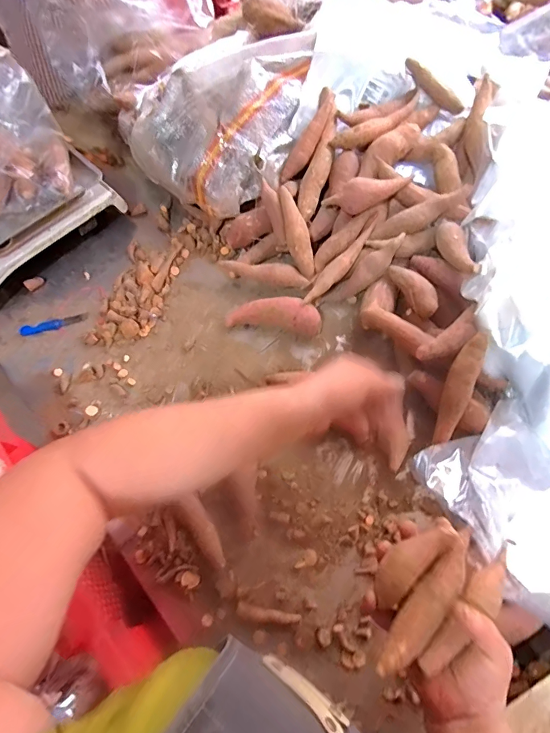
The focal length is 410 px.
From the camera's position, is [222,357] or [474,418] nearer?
[474,418]

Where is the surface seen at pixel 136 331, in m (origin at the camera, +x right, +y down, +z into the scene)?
(-0.229, -0.058, 0.680)

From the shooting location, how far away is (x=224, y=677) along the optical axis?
0.822 ft

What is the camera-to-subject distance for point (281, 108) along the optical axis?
677mm

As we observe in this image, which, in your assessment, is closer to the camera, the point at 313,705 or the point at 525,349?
the point at 313,705

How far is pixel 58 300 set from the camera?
71.8 cm

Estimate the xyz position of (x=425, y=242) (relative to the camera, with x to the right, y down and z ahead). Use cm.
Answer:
(24.0, -19.7, 65.4)

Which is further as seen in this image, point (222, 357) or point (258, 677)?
point (222, 357)

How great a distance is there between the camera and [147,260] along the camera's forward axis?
2.341 ft

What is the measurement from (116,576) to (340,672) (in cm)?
37.0

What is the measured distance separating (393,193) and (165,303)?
41.0cm

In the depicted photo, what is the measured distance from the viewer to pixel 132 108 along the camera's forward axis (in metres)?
0.752

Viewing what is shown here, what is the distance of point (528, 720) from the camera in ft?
1.292

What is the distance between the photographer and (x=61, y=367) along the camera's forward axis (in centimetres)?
66.3

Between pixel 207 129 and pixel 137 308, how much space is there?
1.019 ft

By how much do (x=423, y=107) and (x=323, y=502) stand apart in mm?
671

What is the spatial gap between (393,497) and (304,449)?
5.38 inches

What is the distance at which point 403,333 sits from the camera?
0.598 meters

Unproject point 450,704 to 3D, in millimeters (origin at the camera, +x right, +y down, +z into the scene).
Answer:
(141, 272, 331)

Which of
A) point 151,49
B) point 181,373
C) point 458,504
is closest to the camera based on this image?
point 458,504

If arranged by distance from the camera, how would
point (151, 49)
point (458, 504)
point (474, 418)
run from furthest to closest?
point (151, 49)
point (474, 418)
point (458, 504)

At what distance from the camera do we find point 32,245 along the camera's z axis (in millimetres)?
668

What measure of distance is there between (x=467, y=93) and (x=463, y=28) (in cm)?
17.1
